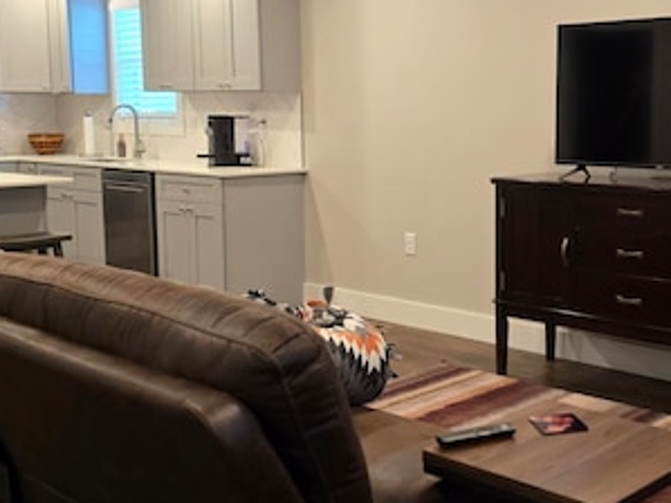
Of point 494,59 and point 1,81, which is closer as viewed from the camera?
point 494,59

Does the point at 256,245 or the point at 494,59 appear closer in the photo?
the point at 494,59

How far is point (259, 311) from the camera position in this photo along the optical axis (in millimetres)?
1682

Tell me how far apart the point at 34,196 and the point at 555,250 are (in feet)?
9.19

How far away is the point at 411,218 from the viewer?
18.7ft

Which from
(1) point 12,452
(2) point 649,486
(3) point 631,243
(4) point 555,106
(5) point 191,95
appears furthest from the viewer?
(5) point 191,95

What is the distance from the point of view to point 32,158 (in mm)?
7787

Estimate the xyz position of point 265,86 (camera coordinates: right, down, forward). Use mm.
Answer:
(-424, -1035, 6156)

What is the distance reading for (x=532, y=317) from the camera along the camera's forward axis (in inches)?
175

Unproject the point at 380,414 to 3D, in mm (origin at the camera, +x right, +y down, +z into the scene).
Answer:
(115, 406, 2429)

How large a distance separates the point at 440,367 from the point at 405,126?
1555 mm

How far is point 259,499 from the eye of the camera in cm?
158

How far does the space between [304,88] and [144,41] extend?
1393mm

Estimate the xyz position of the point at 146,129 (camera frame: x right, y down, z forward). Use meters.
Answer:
(-1.42, -0.94, 7.66)

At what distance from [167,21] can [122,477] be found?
5.33 meters

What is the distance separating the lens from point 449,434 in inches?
73.6

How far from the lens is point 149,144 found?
25.2 feet

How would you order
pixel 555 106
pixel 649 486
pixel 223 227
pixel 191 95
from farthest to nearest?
pixel 191 95, pixel 223 227, pixel 555 106, pixel 649 486

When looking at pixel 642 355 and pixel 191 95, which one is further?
pixel 191 95

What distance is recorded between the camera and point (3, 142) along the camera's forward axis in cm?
827

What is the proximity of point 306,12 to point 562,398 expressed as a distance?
3.16 m

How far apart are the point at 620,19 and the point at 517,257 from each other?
1.24m

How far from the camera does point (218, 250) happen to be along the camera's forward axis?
6.06 m
